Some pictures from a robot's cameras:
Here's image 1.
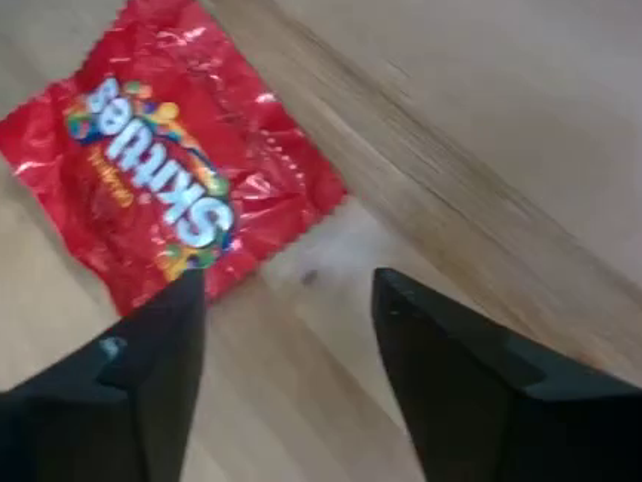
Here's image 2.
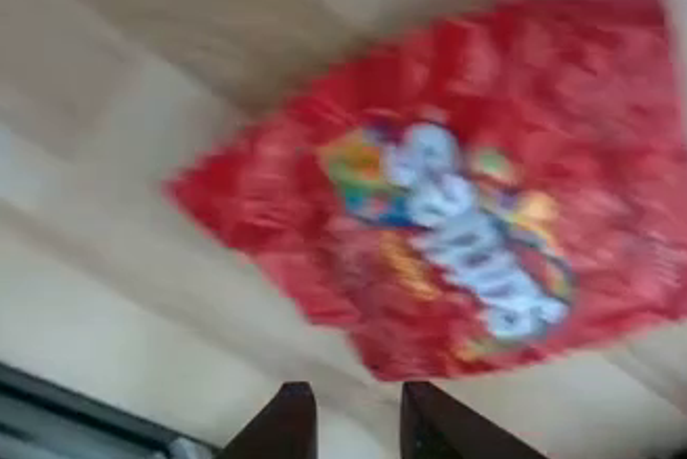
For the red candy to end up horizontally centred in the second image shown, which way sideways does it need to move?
left

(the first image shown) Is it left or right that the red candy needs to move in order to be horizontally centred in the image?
right

